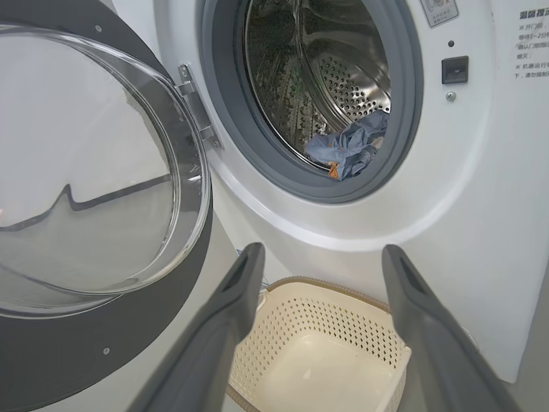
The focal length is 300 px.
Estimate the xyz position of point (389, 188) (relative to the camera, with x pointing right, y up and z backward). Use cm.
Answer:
(14.2, 2.1, -34.9)

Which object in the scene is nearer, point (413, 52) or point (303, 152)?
point (413, 52)

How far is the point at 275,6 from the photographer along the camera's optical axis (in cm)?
53.2

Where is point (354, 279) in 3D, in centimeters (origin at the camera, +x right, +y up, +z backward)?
(12.9, -11.9, -46.4)

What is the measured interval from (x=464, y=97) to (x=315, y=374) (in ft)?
1.64

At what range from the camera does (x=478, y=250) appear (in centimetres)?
29.2

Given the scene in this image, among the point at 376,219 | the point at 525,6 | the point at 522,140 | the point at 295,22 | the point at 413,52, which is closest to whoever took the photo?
the point at 525,6

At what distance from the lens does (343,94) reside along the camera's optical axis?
2.136 ft

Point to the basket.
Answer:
(320, 287)

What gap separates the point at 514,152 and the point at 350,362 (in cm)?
44.3

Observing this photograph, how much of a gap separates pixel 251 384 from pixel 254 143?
417 millimetres

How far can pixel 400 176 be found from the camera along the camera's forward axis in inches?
12.96

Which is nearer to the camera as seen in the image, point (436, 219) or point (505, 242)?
point (505, 242)

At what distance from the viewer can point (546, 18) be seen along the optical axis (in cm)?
16.7

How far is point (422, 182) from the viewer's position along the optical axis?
0.31m

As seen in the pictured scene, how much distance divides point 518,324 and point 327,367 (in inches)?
12.96

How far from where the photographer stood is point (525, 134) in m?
0.21

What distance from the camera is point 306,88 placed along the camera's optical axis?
0.65 metres
